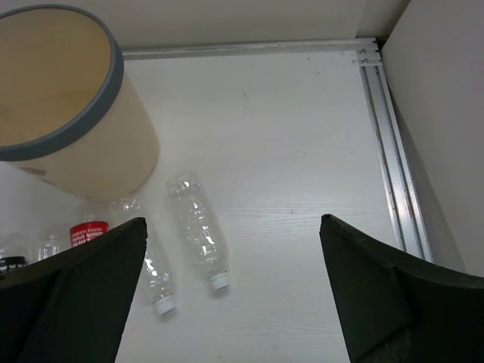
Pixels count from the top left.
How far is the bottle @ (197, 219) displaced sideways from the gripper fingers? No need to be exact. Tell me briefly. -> About 75mm to the left.
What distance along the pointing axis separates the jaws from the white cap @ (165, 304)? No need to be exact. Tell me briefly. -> About 76mm.
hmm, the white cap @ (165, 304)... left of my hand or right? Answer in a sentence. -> For the white cap @ (165, 304), it's left.
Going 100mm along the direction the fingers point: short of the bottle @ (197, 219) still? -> yes
